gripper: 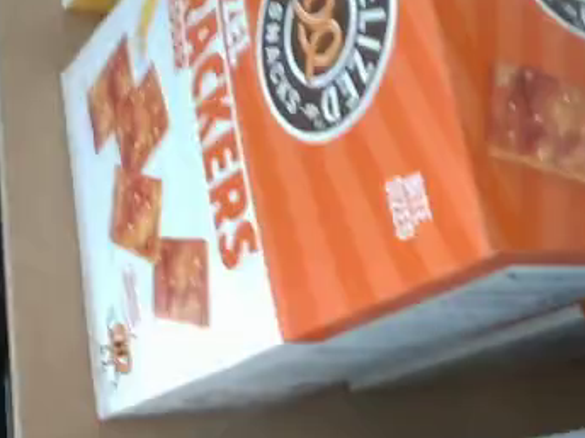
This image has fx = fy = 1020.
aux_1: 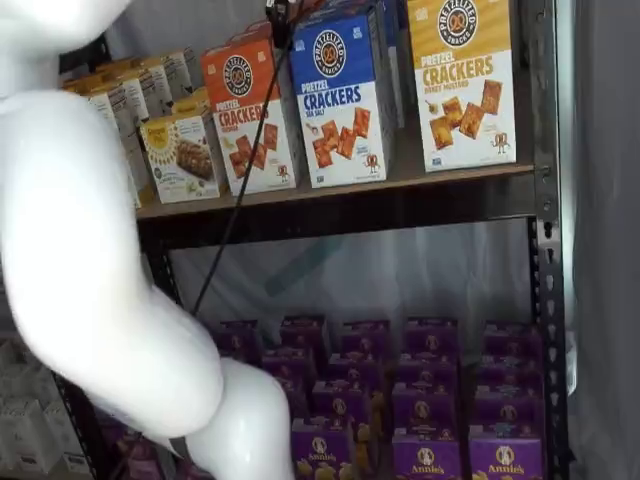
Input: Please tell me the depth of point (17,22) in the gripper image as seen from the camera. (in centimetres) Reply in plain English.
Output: 40.6 cm, roughly.
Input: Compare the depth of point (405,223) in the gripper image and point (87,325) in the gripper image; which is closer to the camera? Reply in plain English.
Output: Point (405,223) in the gripper image is closer.
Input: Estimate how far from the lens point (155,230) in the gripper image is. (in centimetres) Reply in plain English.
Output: 32.7 cm or so.
